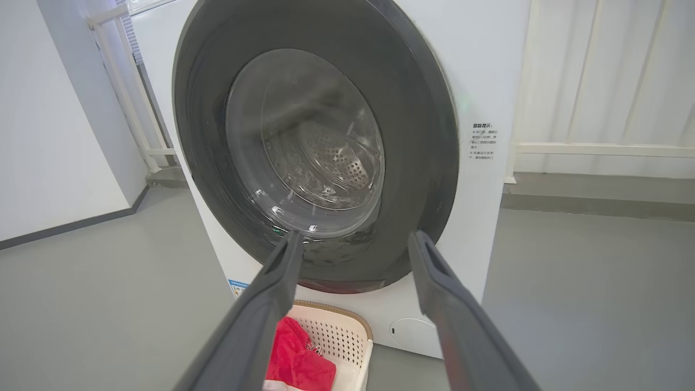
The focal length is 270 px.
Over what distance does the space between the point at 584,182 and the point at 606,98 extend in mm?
305

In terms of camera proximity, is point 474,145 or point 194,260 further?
point 194,260

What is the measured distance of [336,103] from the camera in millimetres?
388

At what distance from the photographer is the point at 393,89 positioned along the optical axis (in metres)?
0.28

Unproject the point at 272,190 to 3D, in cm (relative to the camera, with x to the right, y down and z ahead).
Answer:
(-13.5, -0.6, 49.8)

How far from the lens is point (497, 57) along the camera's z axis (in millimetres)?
288

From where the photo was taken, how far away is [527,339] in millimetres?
541

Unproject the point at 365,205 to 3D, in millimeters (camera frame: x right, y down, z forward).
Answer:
(33, 19, 429)

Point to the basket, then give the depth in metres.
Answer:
(347,331), 0.519 metres

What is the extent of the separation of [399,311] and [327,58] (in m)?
0.44

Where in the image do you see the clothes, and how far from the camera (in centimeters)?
(296, 358), 48.0 centimeters

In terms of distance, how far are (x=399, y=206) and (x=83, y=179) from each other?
148.4cm

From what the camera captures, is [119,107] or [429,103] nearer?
[429,103]

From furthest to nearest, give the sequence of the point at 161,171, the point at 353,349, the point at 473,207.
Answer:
the point at 161,171 → the point at 353,349 → the point at 473,207

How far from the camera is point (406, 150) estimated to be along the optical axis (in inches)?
12.03

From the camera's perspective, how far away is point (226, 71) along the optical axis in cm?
38.3

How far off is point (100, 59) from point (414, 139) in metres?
1.67

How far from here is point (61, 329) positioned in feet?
2.26

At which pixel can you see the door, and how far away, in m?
(423, 135), 0.283 m

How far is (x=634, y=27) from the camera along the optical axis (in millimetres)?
738
